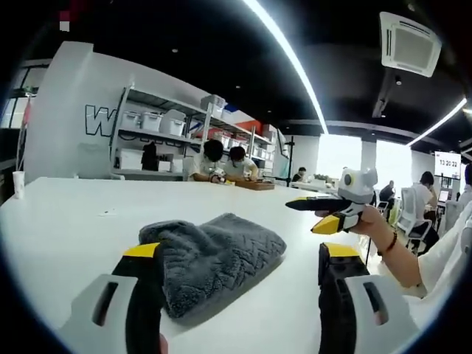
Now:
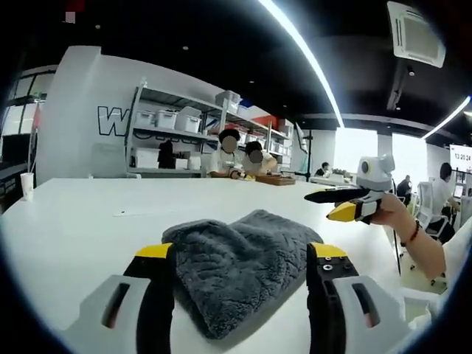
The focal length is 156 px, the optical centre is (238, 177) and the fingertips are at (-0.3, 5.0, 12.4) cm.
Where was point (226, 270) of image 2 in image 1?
[188, 262]
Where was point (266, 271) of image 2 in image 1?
[221, 265]
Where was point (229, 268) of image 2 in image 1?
[192, 261]
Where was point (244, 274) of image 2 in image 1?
[203, 266]
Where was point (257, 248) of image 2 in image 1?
[218, 246]
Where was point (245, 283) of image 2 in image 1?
[201, 273]
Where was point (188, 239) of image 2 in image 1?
[160, 236]
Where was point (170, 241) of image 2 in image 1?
[146, 237]
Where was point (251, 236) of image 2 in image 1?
[215, 236]
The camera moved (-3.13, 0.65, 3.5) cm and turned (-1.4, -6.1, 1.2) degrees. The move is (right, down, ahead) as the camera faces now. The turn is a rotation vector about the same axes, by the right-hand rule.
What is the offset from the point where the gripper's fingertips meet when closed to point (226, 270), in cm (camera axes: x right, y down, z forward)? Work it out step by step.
Same point in image 1: (188, 262)
Lens distortion: too large to triangulate
Estimated depth ≈ 15.3 cm
Right of the camera ≈ -1.4 cm
Down from the camera ≈ 10.5 cm
From the fingertips = (right, down, depth) − fingertips = (-1.4, 10.5, 15.3) − (-0.3, 5.0, 12.4) = (-1.1, 5.5, 2.9) cm
Is that point where the fingertips would close? no
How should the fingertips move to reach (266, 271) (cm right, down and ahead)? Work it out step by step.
Same point in image 1: (221, 265)
Lens distortion: too large to triangulate
Estimated depth ≈ 14.6 cm
Right of the camera ≈ 3.1 cm
Down from the camera ≈ 10.4 cm
From the fingertips = (right, down, depth) − fingertips = (3.1, 10.4, 14.6) − (-0.3, 5.0, 12.4) = (3.4, 5.4, 2.2) cm
Is that point where the fingertips would close? no
